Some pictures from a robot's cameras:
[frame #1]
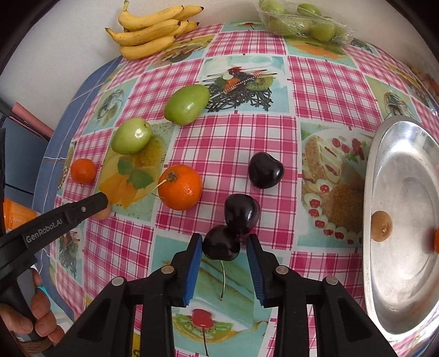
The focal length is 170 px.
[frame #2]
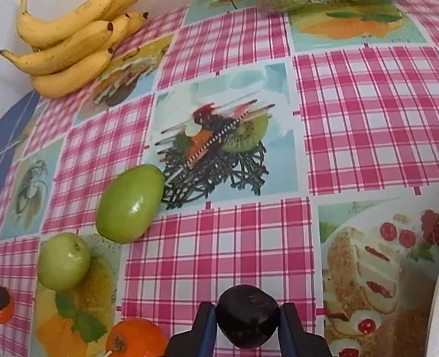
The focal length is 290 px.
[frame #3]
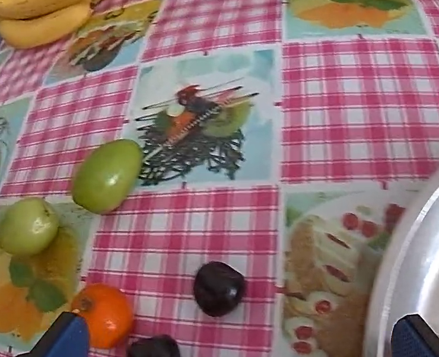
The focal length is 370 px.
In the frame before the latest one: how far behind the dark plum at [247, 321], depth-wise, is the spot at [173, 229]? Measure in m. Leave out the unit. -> 0.077
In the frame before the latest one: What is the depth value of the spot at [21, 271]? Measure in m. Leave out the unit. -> 0.236
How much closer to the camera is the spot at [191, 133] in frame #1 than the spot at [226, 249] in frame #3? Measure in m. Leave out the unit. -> 0.038
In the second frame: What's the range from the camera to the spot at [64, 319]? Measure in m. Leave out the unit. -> 0.184
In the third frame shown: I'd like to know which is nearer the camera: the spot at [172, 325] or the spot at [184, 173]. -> spot at [172, 325]
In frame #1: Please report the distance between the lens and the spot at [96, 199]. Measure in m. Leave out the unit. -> 0.137
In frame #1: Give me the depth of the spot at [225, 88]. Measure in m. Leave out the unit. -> 0.174
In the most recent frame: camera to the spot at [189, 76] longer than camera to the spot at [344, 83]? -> yes
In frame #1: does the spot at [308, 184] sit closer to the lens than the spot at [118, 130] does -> yes
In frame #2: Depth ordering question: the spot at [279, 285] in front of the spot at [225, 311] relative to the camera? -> no
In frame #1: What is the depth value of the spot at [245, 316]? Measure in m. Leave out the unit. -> 0.113
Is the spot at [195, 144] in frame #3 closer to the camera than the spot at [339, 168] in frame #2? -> no
